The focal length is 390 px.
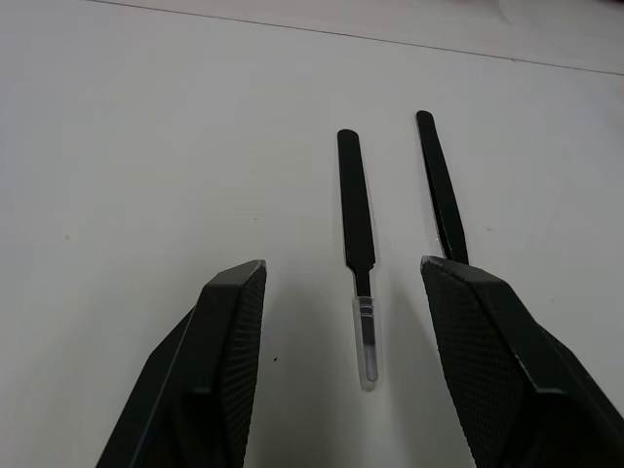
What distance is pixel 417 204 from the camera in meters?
0.147

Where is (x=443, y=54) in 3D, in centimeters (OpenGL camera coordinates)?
(7.7, 10.4, -22.4)

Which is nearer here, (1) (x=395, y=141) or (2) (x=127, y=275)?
(2) (x=127, y=275)

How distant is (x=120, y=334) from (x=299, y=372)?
0.159 ft

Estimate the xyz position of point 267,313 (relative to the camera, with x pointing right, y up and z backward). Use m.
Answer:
(-0.013, -0.023, -0.110)

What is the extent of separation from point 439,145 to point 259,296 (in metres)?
0.119

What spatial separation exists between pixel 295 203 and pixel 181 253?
4.3 centimetres

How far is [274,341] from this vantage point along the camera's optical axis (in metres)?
0.104

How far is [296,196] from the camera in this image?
140 mm

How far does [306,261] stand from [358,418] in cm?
4.8

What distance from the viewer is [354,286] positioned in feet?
0.392

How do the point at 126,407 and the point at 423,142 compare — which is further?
the point at 423,142

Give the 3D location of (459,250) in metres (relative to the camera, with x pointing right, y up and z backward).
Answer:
(0.050, -0.006, -0.131)

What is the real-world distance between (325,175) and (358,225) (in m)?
0.027

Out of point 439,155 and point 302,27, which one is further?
point 302,27

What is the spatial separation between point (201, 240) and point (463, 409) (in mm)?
87

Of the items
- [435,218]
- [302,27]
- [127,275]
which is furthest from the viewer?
[302,27]

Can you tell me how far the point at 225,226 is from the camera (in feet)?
0.418

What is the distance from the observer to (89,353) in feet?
0.318

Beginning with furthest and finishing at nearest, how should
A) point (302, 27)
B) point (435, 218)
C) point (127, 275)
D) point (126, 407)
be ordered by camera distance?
point (302, 27) → point (435, 218) → point (127, 275) → point (126, 407)

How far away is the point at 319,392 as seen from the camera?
0.320ft

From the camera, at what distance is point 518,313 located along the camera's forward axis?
65 mm

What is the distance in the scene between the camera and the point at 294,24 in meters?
0.219
